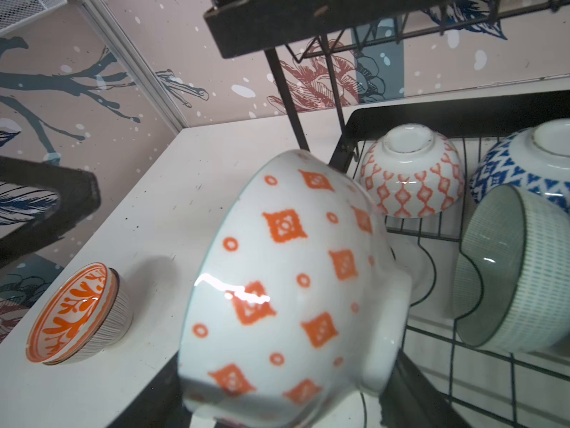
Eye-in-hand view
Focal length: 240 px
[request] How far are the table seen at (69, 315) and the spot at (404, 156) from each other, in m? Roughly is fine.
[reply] 0.47 m
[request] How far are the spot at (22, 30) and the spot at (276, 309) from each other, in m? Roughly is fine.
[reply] 0.74 m
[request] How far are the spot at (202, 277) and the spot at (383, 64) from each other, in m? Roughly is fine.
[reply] 0.51 m
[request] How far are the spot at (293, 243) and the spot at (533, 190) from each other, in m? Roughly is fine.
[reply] 0.24 m
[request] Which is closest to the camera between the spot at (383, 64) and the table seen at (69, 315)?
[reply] Should be the table seen at (69, 315).
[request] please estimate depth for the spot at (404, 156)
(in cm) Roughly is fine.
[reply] Depth: 24 cm.
